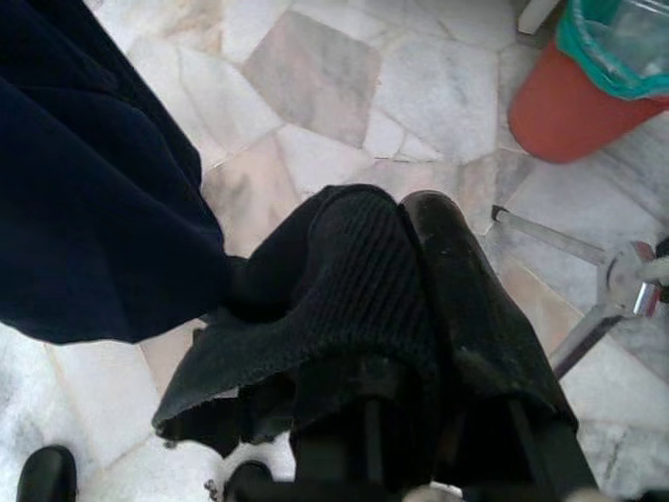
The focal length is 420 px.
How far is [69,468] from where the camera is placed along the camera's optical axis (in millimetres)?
580

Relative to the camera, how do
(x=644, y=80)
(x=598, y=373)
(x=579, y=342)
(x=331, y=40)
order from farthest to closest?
1. (x=331, y=40)
2. (x=598, y=373)
3. (x=644, y=80)
4. (x=579, y=342)

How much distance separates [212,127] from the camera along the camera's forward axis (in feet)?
2.59

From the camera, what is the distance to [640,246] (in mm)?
409

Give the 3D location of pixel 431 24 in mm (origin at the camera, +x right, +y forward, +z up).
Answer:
(207, 937, 478)

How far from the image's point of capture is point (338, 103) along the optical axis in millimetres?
839

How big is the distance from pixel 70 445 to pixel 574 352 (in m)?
0.67

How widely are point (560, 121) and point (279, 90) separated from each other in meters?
0.53

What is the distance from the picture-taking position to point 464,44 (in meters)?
0.93

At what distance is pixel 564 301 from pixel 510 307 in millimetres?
796

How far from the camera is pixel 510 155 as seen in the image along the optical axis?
0.85 metres

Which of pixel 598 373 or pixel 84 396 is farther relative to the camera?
pixel 598 373

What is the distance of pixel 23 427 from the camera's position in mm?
596

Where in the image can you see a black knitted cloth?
(314, 302)

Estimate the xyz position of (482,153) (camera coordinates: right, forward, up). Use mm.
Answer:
(287, 842, 175)

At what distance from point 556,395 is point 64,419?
71.9 cm

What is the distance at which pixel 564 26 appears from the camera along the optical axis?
64.6 centimetres

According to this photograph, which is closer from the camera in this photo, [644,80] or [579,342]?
[579,342]
